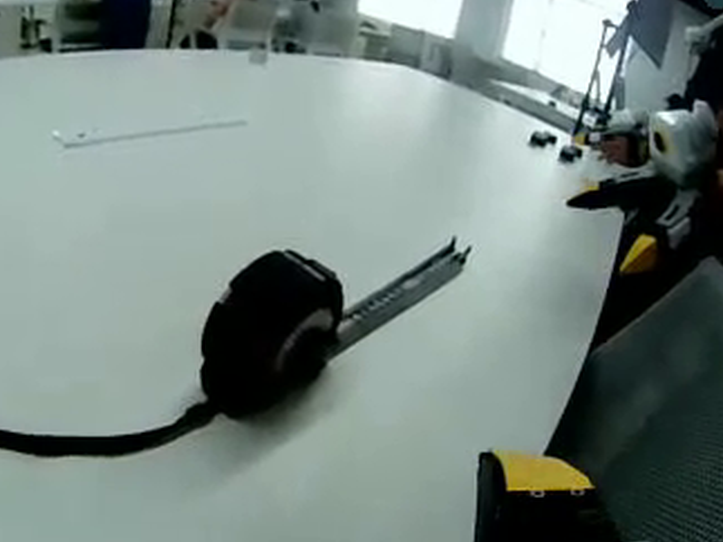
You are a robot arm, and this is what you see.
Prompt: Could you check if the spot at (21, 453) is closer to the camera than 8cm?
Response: no

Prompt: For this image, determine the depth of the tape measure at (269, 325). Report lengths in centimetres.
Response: 23.1cm

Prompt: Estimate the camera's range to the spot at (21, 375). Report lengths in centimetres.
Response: 21.7cm

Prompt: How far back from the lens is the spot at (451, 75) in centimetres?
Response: 504.2cm

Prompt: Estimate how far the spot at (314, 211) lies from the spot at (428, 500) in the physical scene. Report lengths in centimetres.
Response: 33.5cm

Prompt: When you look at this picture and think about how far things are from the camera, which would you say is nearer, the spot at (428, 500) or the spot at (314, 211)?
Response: the spot at (428, 500)

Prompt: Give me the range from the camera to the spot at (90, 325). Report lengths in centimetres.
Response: 27.1cm

